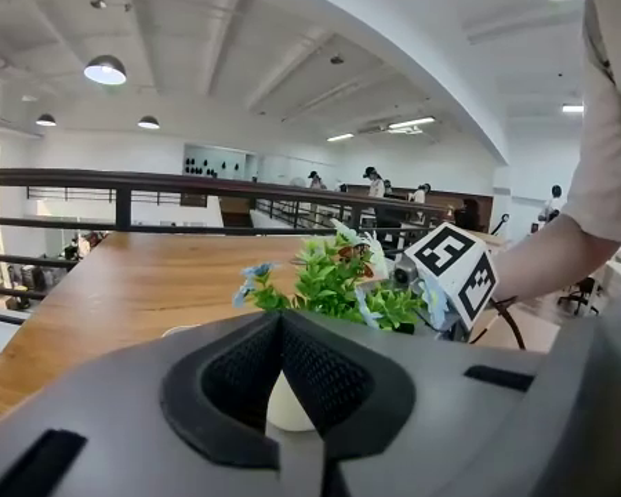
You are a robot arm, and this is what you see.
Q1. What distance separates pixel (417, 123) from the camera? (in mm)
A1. 4210

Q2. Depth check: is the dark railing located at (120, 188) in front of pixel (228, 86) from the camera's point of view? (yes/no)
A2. yes

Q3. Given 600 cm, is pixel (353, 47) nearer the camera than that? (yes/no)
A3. yes

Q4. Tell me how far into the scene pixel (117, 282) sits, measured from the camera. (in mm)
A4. 332

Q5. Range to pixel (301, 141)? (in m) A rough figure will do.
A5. 5.91

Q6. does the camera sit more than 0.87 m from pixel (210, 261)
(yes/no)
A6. no

